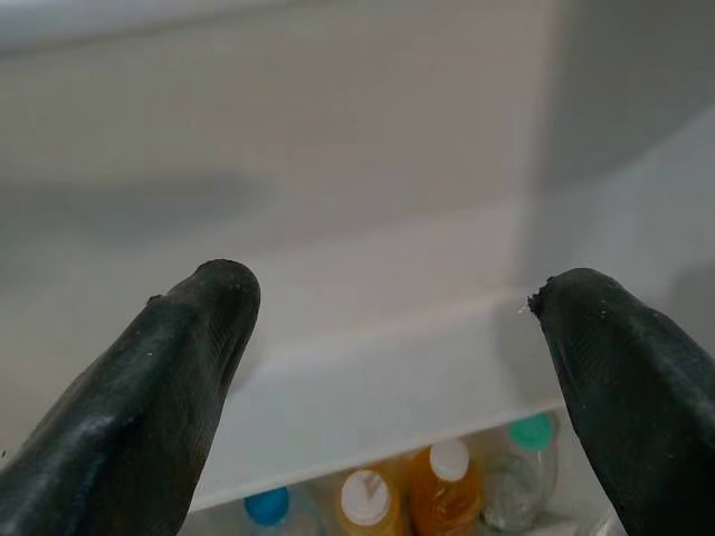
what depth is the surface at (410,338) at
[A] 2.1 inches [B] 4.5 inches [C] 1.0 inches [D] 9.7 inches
D
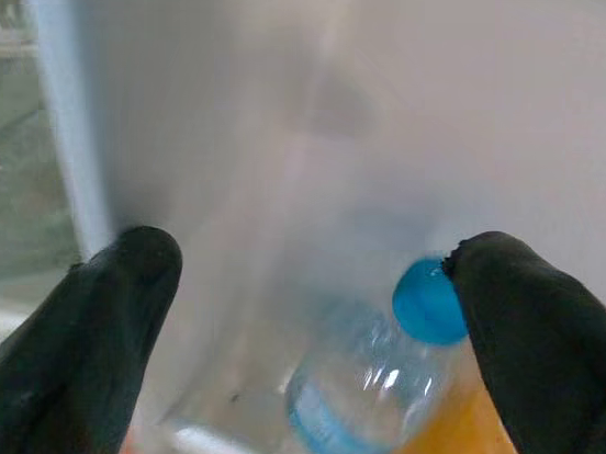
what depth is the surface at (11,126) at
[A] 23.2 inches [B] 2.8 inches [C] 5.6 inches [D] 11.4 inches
D
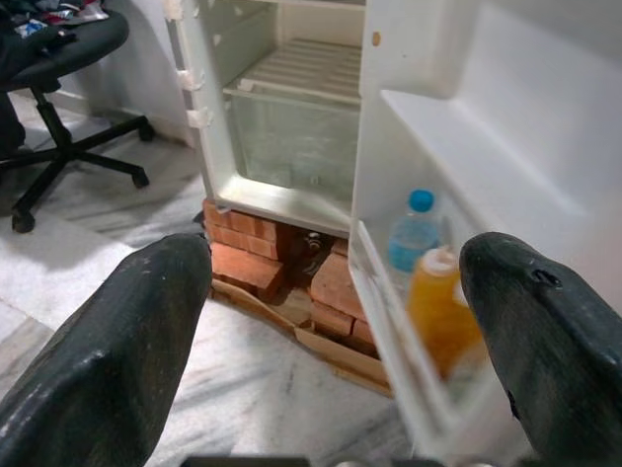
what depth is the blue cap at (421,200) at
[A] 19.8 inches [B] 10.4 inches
A
